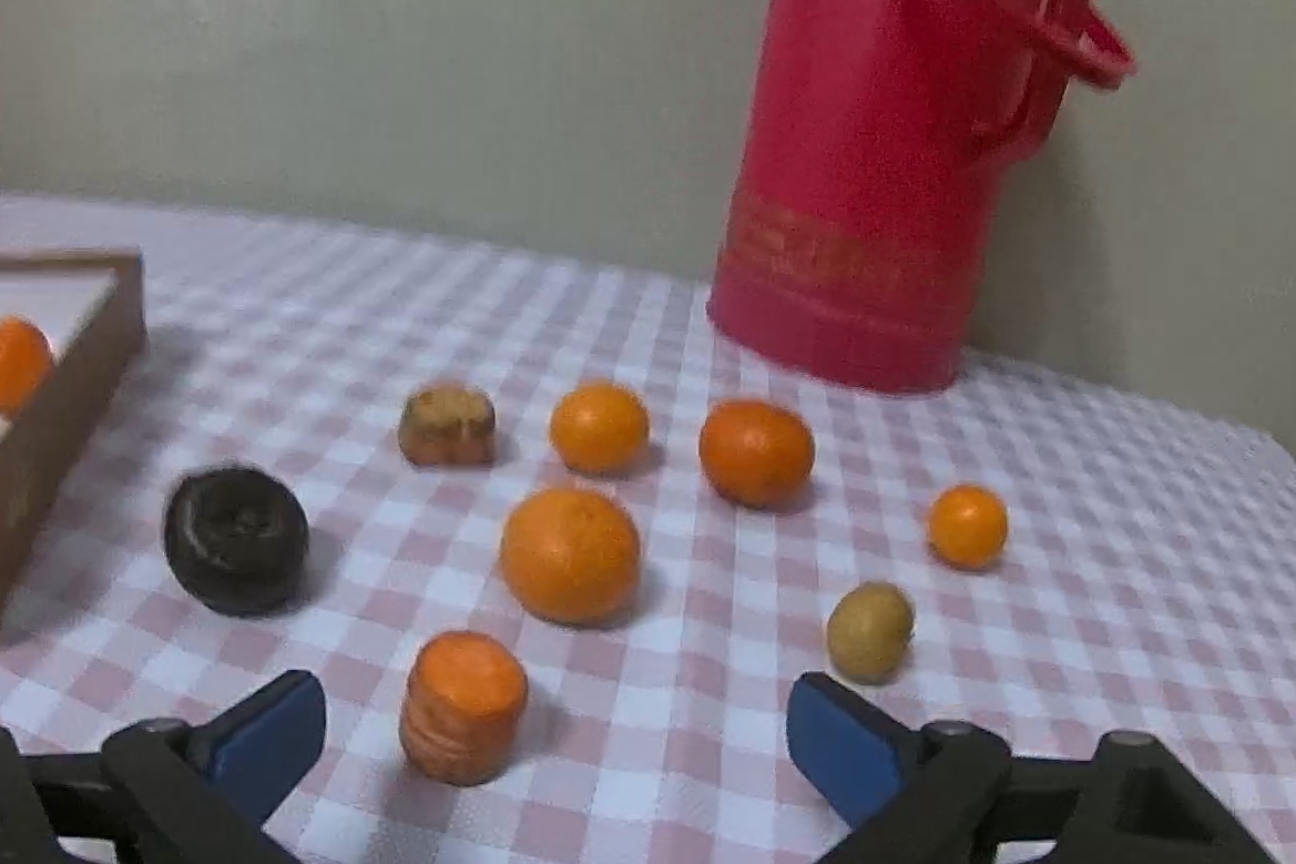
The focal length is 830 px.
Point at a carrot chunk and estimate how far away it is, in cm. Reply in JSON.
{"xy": [462, 722], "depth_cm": 17.0}
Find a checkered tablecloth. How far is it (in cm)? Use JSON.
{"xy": [1213, 659], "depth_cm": 24.1}
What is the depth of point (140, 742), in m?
0.083
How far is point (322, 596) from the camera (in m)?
0.226
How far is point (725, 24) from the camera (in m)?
0.460
